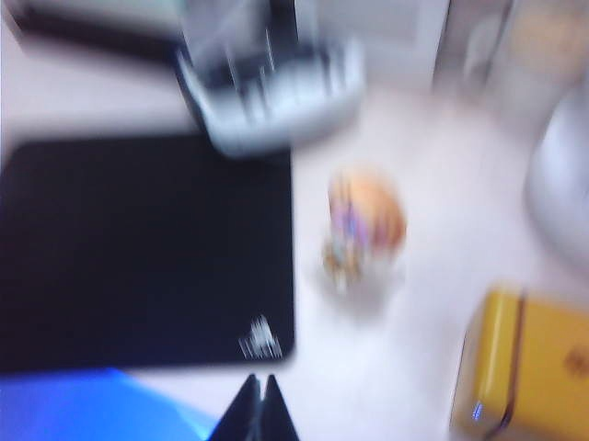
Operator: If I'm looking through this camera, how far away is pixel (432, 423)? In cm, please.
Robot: Roughly 27.5 centimeters.
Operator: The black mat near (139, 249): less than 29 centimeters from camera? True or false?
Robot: False.
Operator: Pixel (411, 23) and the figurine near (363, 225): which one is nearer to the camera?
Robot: The figurine near (363, 225).
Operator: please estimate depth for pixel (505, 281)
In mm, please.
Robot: Roughly 335 millimeters.
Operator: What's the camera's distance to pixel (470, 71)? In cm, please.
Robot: Roughly 45.7 centimeters.
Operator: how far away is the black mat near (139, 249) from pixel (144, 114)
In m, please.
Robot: Roughly 0.195 meters.
